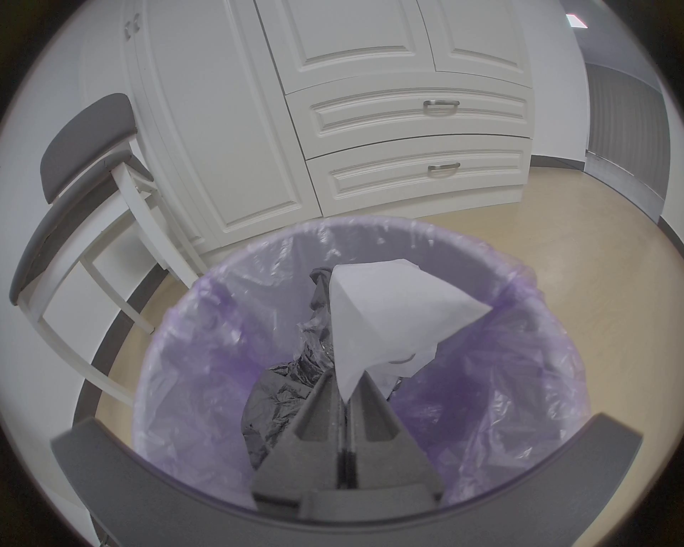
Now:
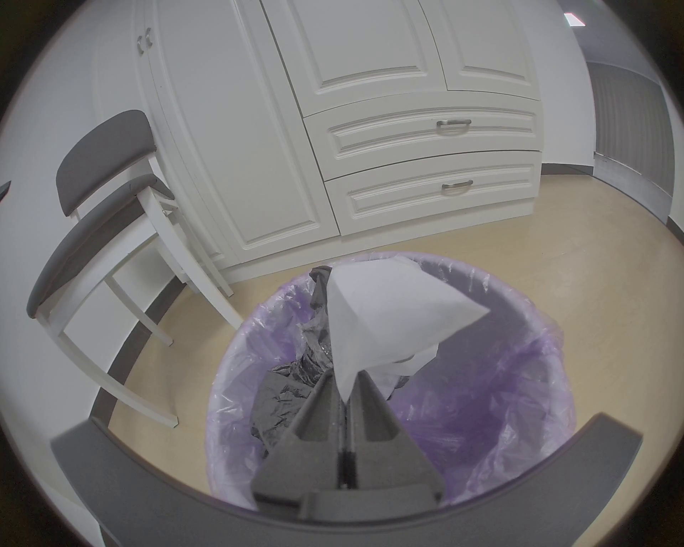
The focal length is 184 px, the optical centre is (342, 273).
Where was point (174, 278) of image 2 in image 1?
[156, 265]
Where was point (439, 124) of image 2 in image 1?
[426, 104]
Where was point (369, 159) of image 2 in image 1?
[353, 137]
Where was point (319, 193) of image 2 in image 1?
[300, 173]
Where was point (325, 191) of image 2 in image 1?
[306, 170]
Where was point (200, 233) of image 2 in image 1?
[179, 216]
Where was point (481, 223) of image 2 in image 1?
[468, 207]
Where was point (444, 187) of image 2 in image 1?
[430, 169]
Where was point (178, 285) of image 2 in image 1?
[160, 273]
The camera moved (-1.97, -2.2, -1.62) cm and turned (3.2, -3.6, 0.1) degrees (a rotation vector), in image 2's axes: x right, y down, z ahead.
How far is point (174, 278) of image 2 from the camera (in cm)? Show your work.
In image 1: (156, 265)
Lens distortion: too large to triangulate
Depth by eye ≈ 83.5 cm
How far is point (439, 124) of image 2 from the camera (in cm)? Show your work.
In image 1: (426, 104)
Lens distortion: too large to triangulate
Depth by eye ≈ 37.6 cm
